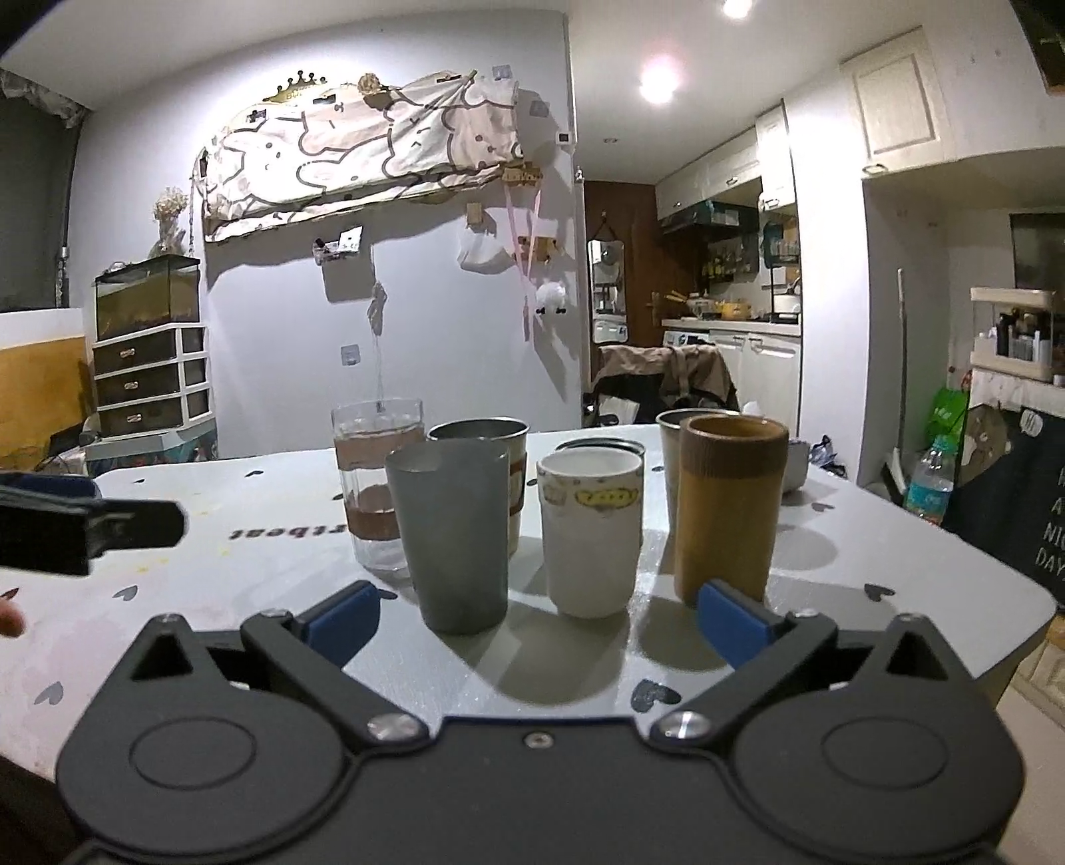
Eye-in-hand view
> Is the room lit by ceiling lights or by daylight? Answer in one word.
Ceiling
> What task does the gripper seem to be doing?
Reaching for cups on a table
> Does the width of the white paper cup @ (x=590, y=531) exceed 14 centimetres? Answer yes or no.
no
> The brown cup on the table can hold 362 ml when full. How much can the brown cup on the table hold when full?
The brown cup can hold 362 ml when full.
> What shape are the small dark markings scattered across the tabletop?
Heart-shaped
